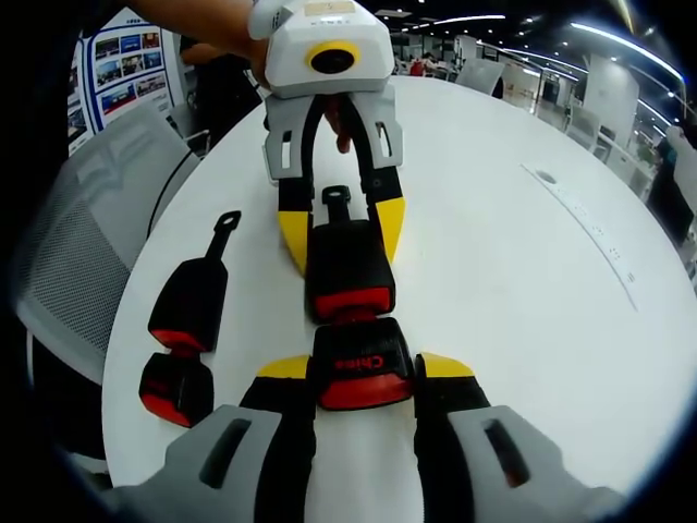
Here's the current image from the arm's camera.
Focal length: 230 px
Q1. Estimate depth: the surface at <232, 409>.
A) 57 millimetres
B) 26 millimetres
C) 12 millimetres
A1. A) 57 millimetres

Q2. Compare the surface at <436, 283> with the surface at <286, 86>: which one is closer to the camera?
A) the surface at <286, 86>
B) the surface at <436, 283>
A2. A) the surface at <286, 86>

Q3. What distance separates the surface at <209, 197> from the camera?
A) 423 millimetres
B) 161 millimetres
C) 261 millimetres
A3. C) 261 millimetres

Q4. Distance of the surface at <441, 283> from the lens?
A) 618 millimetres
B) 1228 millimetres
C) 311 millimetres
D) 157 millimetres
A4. D) 157 millimetres

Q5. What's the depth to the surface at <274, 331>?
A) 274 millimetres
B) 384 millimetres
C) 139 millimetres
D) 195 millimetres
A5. C) 139 millimetres

